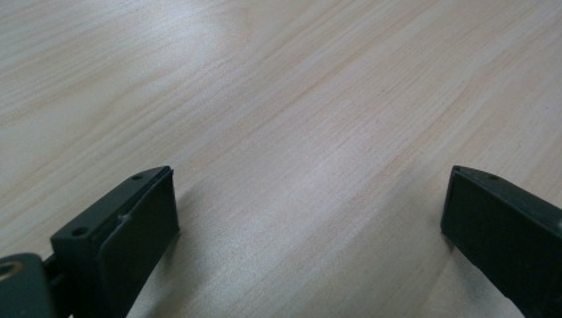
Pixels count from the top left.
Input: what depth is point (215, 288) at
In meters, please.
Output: 0.093m.
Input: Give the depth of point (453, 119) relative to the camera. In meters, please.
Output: Close to 0.123m.
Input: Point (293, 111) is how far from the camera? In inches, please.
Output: The camera is 4.9in from point (293, 111).
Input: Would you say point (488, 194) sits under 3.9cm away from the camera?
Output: no
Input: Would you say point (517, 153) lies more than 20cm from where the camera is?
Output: no
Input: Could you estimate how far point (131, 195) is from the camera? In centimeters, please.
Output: 6.8cm, roughly.
